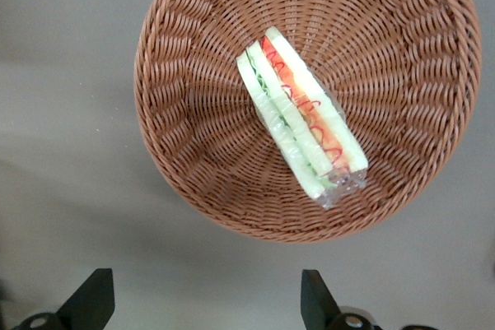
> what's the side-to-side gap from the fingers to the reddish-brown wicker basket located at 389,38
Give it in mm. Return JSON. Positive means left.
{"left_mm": -155}
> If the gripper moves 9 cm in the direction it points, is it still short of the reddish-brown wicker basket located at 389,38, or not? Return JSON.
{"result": true}
